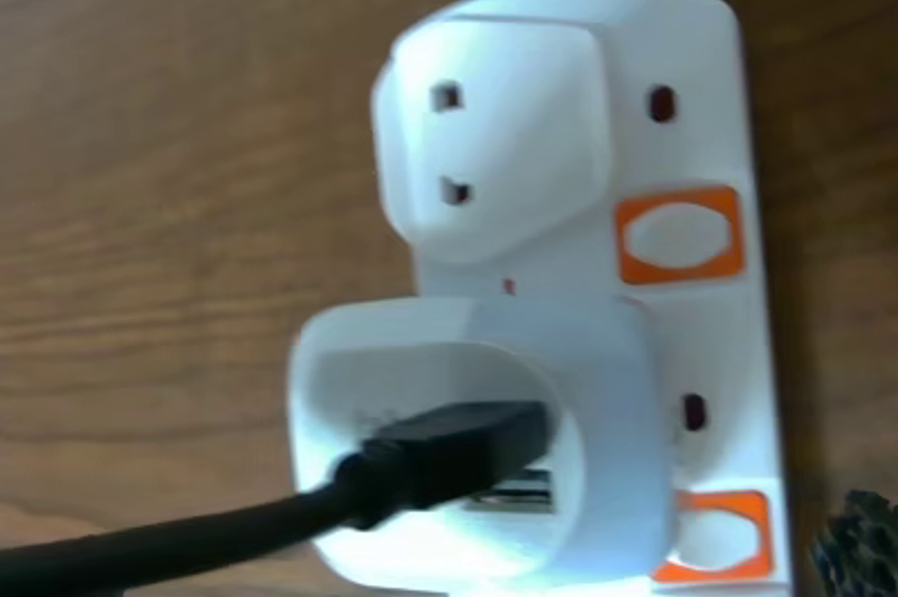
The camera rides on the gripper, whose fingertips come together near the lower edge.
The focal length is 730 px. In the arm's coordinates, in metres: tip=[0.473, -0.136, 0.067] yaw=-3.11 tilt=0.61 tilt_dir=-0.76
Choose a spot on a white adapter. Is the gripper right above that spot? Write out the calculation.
White adapter: at (616, 454)
Where the gripper would land: (486, 545)
Error right in the image ≈ 0.019 m
Error up in the image ≈ 0.015 m
Image right, in the arm's axes = (cos(yaw), sin(yaw)) = (cos(-3.11), sin(-3.11)) = (-1.000, -0.032)
Image up, in the arm's axes = (-sin(yaw), cos(yaw)) = (0.032, -1.000)
Move = error right × image right + error up × image up = 0.019 × (-1.000, -0.032) + 0.015 × (0.032, -1.000) = (-0.019, -0.016) m
New position = tip + move = (0.473, -0.136) + (-0.019, -0.016) = (0.454, -0.152) m
Length of the move = √((-0.019)² + (-0.016)²) = 0.025 m
Lined up (within 0.02 m)? 0.025 ≥ 0.02, so no
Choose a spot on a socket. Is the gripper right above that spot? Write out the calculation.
Socket: at (715, 366)
Where the gripper would land: (486, 545)
Error right in the image ≈ 0.029 m
Error up in the image ≈ 0.025 m
Image right, in the arm's axes = (cos(yaw), sin(yaw)) = (cos(-3.11), sin(-3.11)) = (-1.000, -0.032)
Image up, in the arm's axes = (-sin(yaw), cos(yaw)) = (0.032, -1.000)
Move = error right × image right + error up × image up = 0.029 × (-1.000, -0.032) + 0.025 × (0.032, -1.000) = (-0.028, -0.026) m
New position = tip + move = (0.473, -0.136) + (-0.028, -0.026) = (0.445, -0.162) m
Length of the move = √((-0.028)² + (-0.026)²) = 0.038 m
Lined up (within 0.02 m)? 0.038 ≥ 0.02, so no
